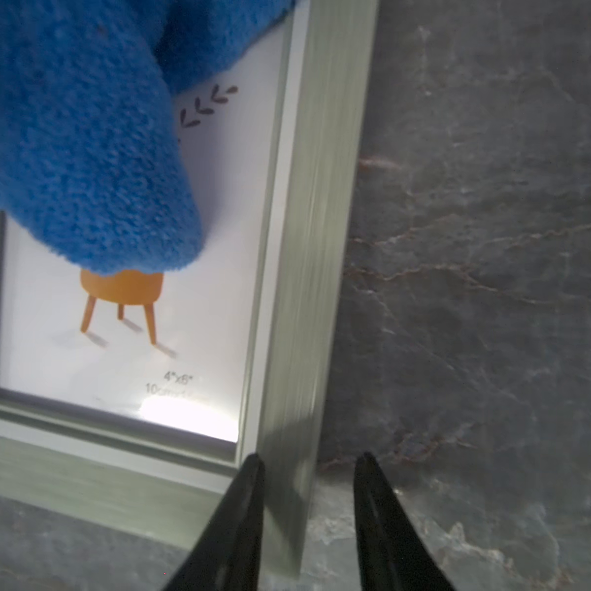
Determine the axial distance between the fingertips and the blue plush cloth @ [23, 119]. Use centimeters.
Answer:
About 1.4 centimeters, forward only.
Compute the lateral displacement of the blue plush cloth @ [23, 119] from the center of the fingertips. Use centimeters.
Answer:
6.3 centimeters left, roughly.
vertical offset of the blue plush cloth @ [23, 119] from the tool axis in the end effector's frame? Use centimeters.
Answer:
Move 8.7 centimeters up.
